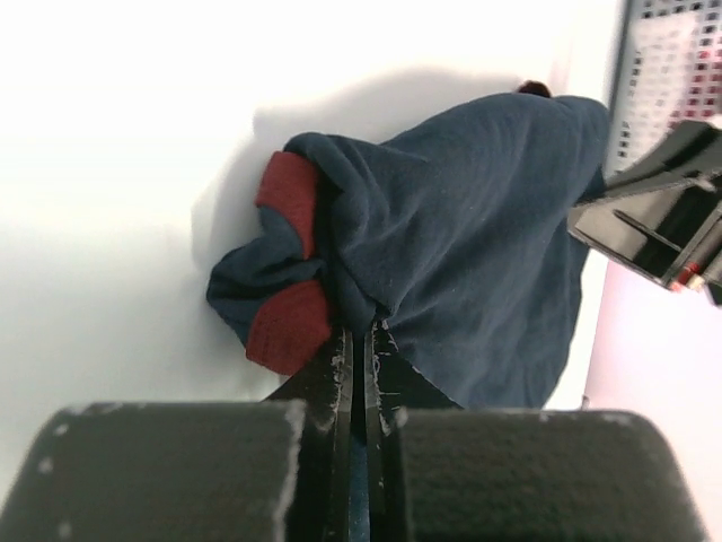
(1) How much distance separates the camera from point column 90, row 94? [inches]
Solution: 3.2 inches
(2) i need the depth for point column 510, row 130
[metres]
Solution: 0.189 metres
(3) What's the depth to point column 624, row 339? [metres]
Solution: 0.762 metres
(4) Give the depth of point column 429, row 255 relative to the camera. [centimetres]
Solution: 15.3 centimetres
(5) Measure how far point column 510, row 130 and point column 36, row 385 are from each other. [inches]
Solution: 7.2 inches
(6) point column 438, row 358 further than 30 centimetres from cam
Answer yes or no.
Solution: no
